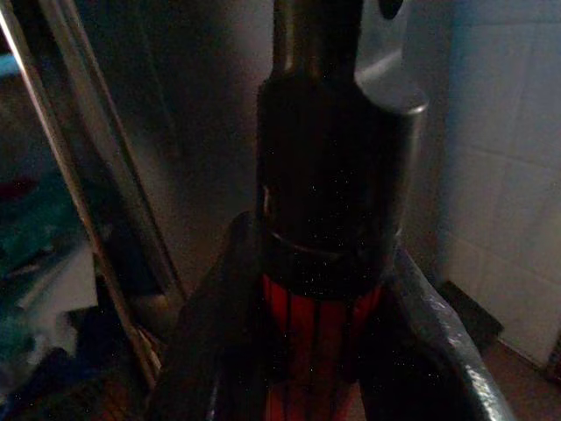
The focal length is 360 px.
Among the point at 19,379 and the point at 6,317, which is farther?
the point at 19,379

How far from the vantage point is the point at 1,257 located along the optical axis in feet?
1.925

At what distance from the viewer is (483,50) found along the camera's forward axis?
629mm

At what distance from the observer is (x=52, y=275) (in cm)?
58.0

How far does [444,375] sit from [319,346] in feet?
0.068

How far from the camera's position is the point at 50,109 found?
0.511m

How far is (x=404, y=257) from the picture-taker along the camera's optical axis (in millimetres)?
70

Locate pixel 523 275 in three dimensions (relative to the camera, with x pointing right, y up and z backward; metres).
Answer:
(0.493, -0.136, -0.736)

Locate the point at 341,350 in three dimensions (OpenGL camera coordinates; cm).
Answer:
(1.0, -2.6, -6.6)

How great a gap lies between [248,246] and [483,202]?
79.7cm

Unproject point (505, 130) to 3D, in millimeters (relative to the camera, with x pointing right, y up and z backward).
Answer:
(403, 146, -651)

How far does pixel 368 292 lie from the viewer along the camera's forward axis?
0.200 ft

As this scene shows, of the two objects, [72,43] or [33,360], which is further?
[33,360]

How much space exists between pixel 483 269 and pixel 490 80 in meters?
0.418

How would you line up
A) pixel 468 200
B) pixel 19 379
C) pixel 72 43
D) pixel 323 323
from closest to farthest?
pixel 323 323 < pixel 72 43 < pixel 19 379 < pixel 468 200

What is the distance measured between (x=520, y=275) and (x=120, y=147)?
786 millimetres

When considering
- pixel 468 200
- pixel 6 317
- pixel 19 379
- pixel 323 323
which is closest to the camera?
pixel 323 323

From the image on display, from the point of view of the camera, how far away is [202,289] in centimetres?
6.5

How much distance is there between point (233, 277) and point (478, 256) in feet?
2.880

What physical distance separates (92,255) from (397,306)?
0.683 metres

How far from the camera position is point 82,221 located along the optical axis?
0.600m

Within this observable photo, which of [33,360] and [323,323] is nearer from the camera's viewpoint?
[323,323]

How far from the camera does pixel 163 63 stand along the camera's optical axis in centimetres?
35.6
